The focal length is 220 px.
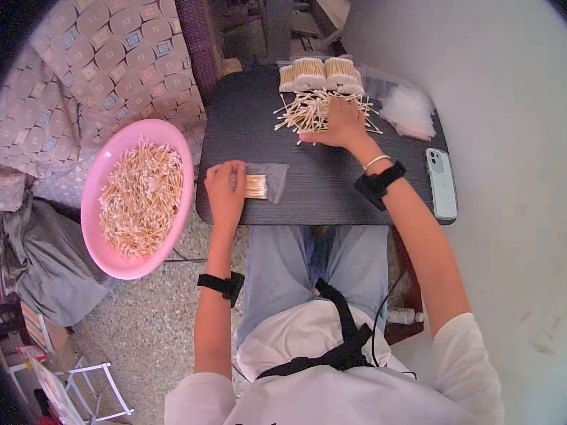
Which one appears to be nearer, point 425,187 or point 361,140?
point 361,140

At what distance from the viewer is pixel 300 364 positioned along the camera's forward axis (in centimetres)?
32.3

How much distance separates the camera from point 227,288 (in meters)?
0.337

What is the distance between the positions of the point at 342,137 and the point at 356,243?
10.07 inches

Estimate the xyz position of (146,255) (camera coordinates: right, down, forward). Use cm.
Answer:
(-30.0, 8.7, 39.8)

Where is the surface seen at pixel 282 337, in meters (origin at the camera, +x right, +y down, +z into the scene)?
(-0.007, 0.240, 0.369)

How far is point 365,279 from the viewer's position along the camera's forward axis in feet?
1.467

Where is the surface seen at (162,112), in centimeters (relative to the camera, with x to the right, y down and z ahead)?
(-31.6, -26.0, 45.2)

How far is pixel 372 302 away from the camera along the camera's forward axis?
1.420ft

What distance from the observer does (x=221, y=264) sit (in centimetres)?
33.8

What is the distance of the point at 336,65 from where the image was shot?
1.296 feet

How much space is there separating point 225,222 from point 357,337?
1.074 feet

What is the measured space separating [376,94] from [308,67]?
0.180 metres

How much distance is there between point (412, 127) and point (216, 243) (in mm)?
481

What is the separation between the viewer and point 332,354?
1.061 ft

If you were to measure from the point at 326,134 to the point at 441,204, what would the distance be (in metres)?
0.294

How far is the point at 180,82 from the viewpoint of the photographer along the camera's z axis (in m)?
0.393

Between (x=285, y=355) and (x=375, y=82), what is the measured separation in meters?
0.647

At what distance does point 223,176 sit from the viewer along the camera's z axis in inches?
14.29
